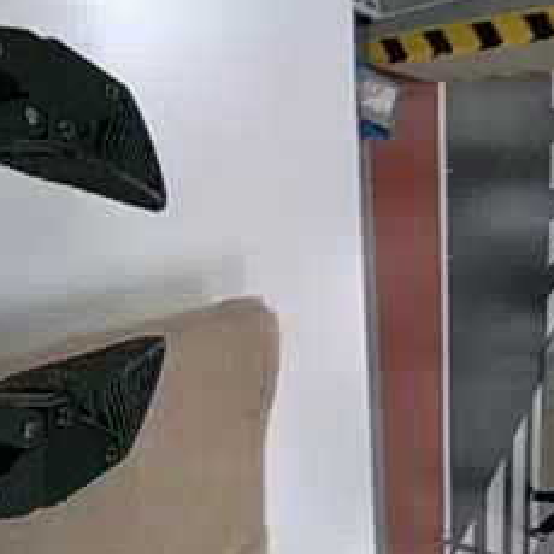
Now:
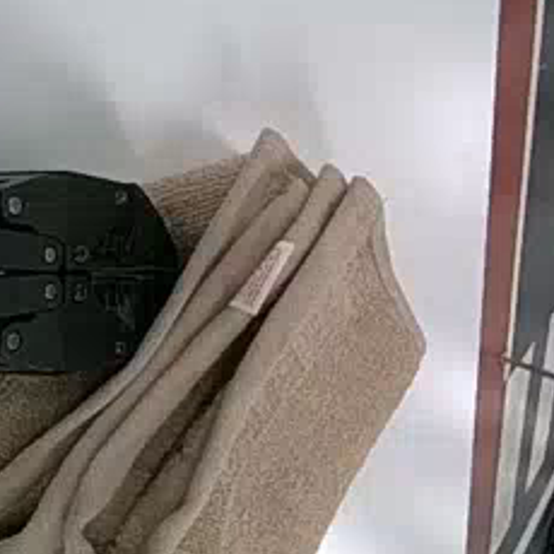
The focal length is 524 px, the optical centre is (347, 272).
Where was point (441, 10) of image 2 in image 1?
[309, 288]
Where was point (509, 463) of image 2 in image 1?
out of view
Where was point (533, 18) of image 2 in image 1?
[437, 217]
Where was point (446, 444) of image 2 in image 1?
out of view
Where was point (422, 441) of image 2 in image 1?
out of view
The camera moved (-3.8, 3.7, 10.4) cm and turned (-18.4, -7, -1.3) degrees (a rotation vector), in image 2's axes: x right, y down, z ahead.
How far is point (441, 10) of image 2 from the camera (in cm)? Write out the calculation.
Match in image 1: (309, 288)
Lens distortion: small
Corrected for the turn = (309, 288) rotated by (18.4, 7, 1.3) degrees = (375, 115)
Parallax in y = 115 - 10 = 105 px
Pixels from centre = 115 - 272 = -157 px
Depth = (focal length * move down - pixels from centre * move ahead) / parallax = (524 * 3.7 - (-157) * 10.4) / 105 = (1938.8 - (-1632.8)) / 105 = 3571.6 / 105 = 34.0 cm
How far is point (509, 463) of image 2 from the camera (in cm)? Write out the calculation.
Match in image 1: out of view, so can't triangulate
Depth: about 447.1 cm
